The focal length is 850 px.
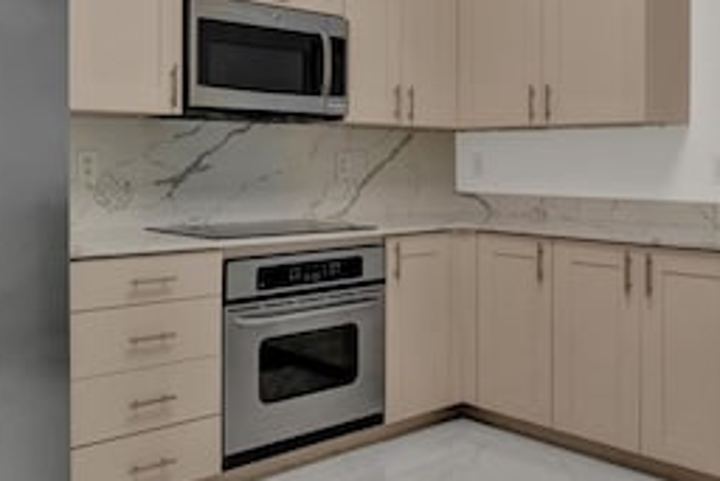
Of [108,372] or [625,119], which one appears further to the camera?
[625,119]

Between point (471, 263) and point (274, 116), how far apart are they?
108 cm

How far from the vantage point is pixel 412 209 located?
4.32 metres

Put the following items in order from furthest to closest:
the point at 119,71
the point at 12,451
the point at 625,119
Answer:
the point at 625,119, the point at 119,71, the point at 12,451

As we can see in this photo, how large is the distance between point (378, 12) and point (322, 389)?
5.20ft

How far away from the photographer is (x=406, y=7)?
3.71m

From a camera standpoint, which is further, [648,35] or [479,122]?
[479,122]

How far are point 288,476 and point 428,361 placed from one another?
2.67ft

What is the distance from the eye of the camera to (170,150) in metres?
3.40

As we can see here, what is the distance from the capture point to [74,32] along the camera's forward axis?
2701mm

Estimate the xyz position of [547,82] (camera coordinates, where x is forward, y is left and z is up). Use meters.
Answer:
(3.59, -0.80, 0.68)

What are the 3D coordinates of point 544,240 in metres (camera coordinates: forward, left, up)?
(3.42, -0.73, 0.01)

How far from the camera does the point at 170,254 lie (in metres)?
2.76

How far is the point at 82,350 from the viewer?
259 cm

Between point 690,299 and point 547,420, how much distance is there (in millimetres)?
808

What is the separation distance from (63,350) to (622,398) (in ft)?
6.54

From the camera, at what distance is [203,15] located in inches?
117

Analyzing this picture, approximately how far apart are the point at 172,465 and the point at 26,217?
3.29 feet

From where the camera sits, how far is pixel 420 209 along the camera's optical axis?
14.3 ft

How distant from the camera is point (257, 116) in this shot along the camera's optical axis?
324 cm

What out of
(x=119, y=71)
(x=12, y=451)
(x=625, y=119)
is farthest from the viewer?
(x=625, y=119)

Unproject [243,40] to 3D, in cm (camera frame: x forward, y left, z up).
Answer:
(310, 43, 74)

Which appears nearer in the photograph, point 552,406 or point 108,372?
point 108,372
